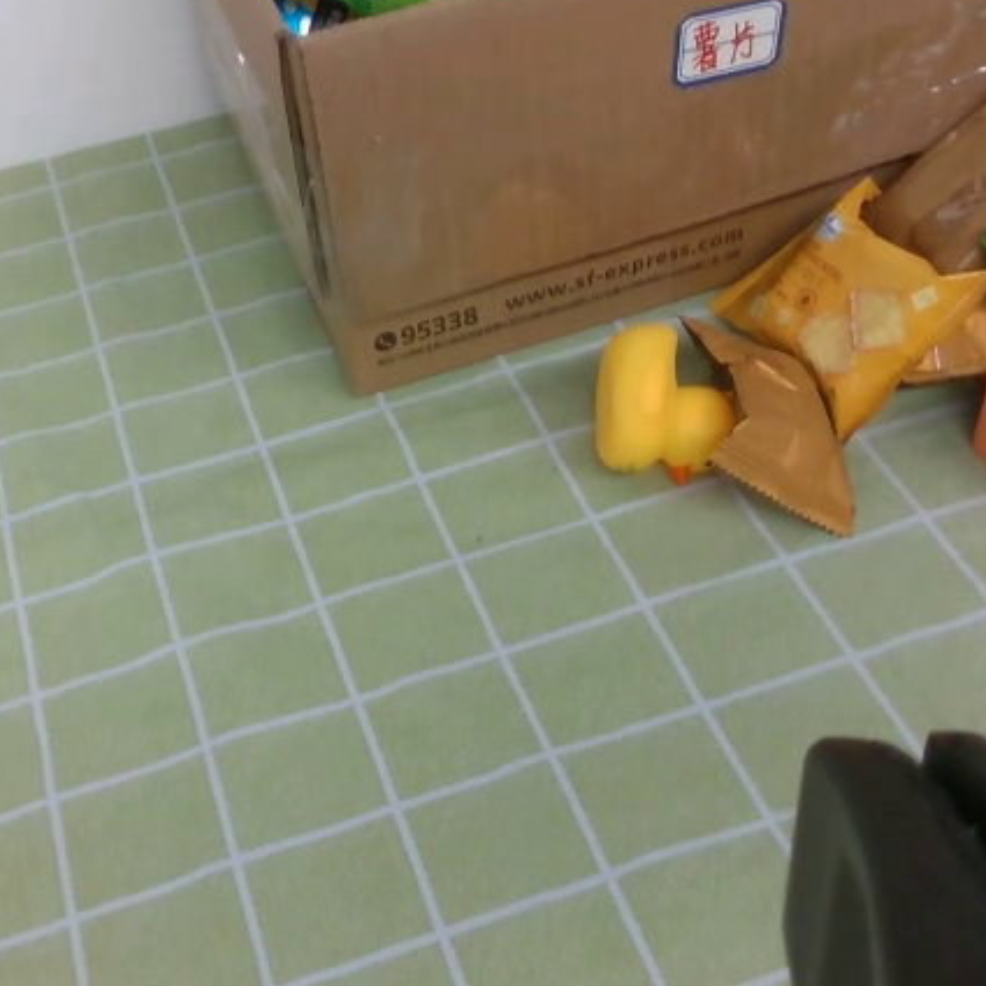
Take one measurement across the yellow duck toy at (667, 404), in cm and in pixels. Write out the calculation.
Actual span ≈ 4.9 cm
Endpoints: (667, 325), (667, 465)
Span in pixels = 465 - 325 = 140 px
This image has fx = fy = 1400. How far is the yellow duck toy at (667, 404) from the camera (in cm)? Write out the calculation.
Distance from the camera = focal length * actual span / span in pixels = 1400 * 4.9 / 140 = 49.0 cm
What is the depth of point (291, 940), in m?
0.384
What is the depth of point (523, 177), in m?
0.472
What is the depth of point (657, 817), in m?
0.398
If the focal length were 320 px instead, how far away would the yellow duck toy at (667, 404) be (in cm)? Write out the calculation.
Distance from the camera = focal length * actual span / span in pixels = 320 * 4.9 / 140 = 11.2 cm
